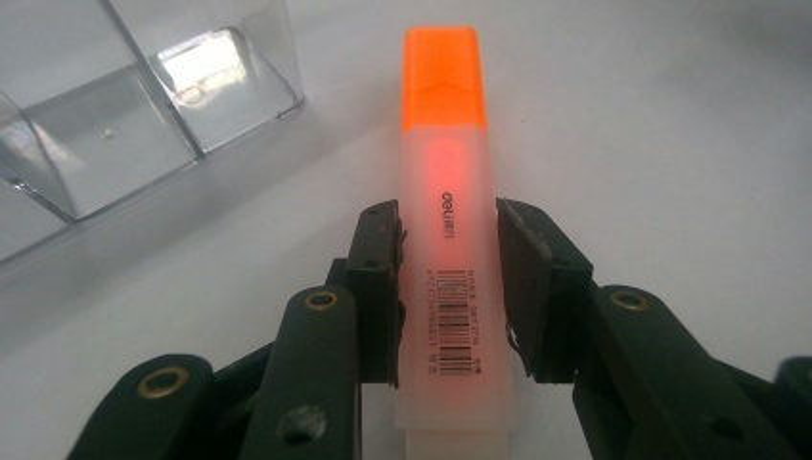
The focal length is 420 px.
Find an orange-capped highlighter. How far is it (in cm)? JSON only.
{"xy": [454, 411], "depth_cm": 7.6}
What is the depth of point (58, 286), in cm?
11.7
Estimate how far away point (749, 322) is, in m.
0.12
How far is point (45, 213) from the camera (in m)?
0.12
